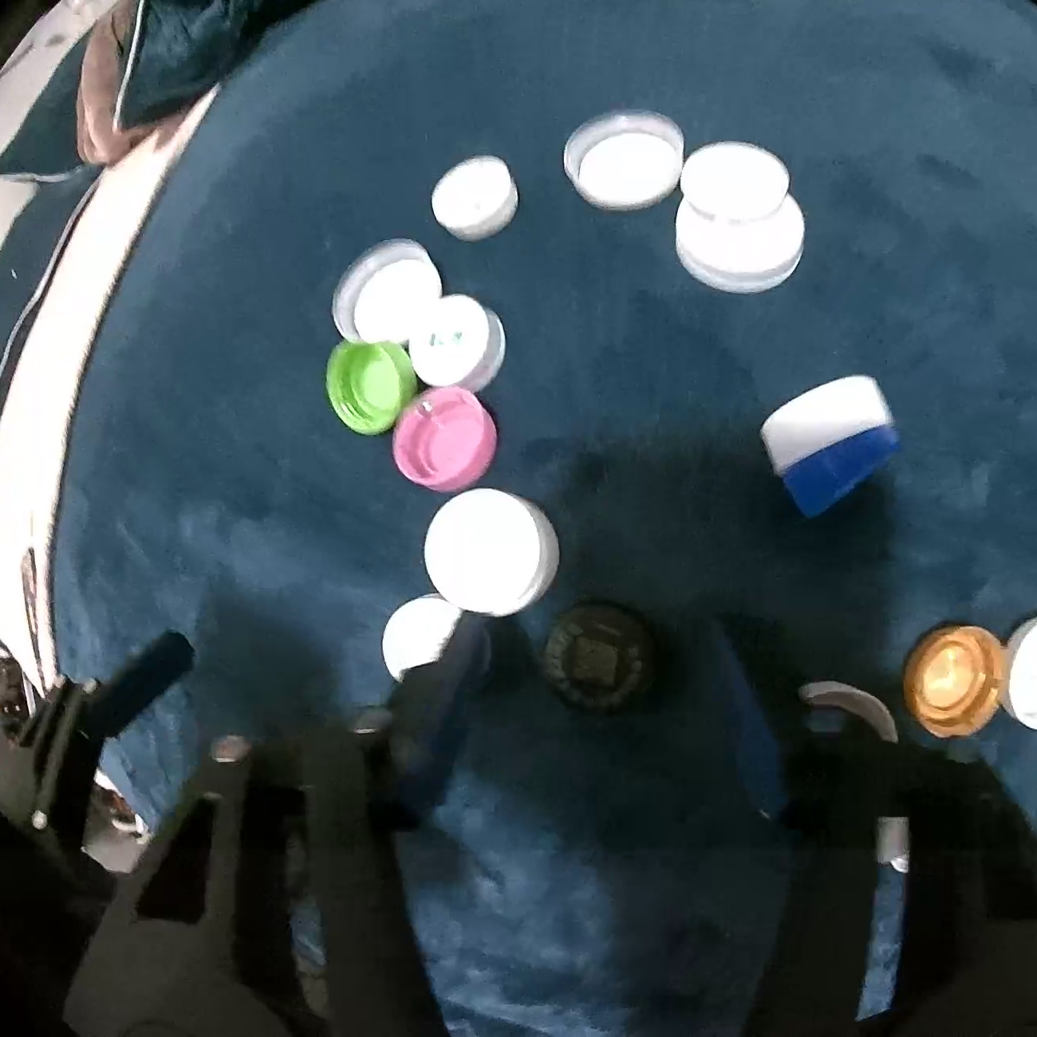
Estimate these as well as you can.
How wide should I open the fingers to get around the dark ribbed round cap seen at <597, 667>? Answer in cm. 2.8 cm.
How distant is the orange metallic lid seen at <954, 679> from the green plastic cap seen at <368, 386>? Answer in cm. 18.6 cm.
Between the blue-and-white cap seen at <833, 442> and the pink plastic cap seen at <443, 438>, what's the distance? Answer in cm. 10.0 cm.
